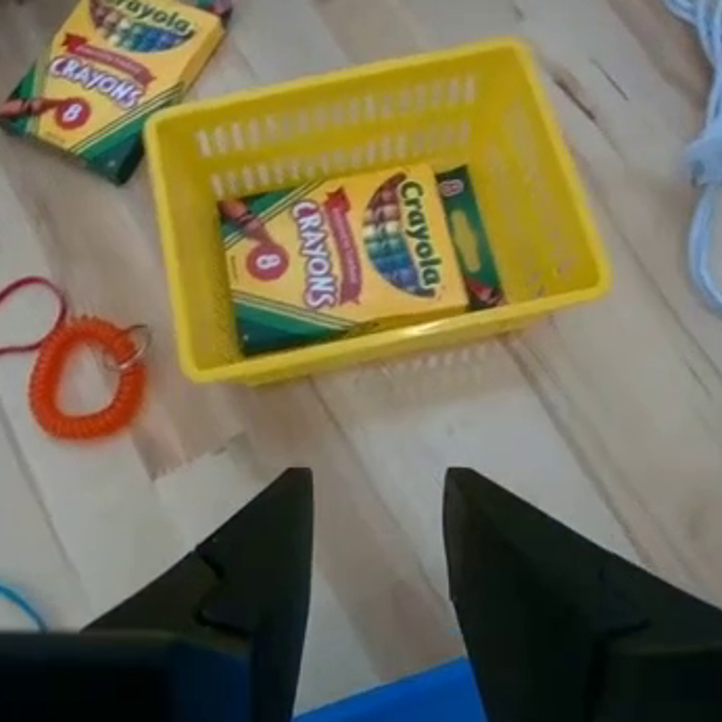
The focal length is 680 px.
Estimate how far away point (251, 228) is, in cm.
29.6
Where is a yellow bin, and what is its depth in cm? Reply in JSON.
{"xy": [445, 107], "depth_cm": 28.3}
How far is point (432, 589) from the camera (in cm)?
26.3
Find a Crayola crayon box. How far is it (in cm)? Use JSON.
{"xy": [343, 263], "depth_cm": 28.8}
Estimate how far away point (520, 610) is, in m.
0.075
